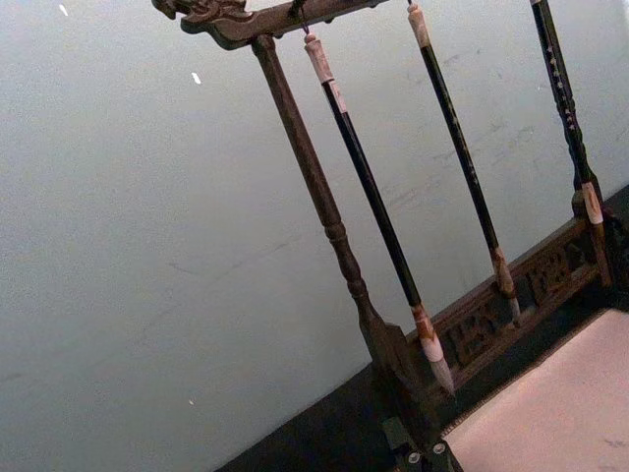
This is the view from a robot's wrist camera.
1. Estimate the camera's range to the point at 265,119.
36.5 cm
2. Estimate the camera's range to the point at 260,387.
40.8 cm
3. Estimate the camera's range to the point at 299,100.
37.3 cm
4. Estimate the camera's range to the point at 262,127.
36.6 cm
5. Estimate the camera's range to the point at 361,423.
31.2 cm
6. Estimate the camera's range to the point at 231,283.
38.0 cm
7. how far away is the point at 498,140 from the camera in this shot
45.9 cm
